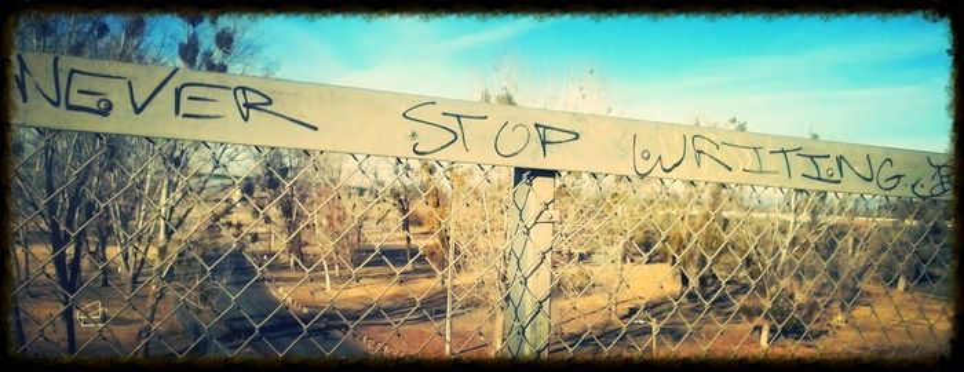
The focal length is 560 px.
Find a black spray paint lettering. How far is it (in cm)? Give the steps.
Position in the image: (102, 106)
Opposite edges: (14, 81), (317, 128)
Span in pixels = √((317 - 14)² + (128 - 81)²) = 307 px
Actual span ≈ 37.4 cm
Depth = focal length × actual span / span in pixels = 560 × 37.4 / 307 = 68.2 cm
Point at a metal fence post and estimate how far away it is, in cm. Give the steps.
Position in the image: (529, 265)
Opposite edges: (526, 357), (533, 170)
Span in pixels = √((533 - 526)² + (357 - 170)²) = 187 px
Actual span ≈ 31.3 cm
Depth = focal length × actual span / span in pixels = 560 × 31.3 / 187 = 93.7 cm
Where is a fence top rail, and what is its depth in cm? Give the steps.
Position in the image: (441, 128)
Opposite edges: (14, 87), (950, 177)
Span in pixels = √((950 - 14)² + (177 - 87)²) = 940 px
Actual span ≈ 136.3 cm
Depth = focal length × actual span / span in pixels = 560 × 136.3 / 940 = 81.2 cm
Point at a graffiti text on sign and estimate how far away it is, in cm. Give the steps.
Position in the image: (789, 164)
Opposite edges: (632, 148), (949, 178)
Span in pixels = √((949 - 632)² + (178 - 148)²) = 318 px
Actual span ≈ 61.3 cm
Depth = focal length × actual span / span in pixels = 560 × 61.3 / 318 = 107.9 cm
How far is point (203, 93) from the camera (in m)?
0.72
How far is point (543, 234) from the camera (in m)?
0.94
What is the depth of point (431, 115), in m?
0.82
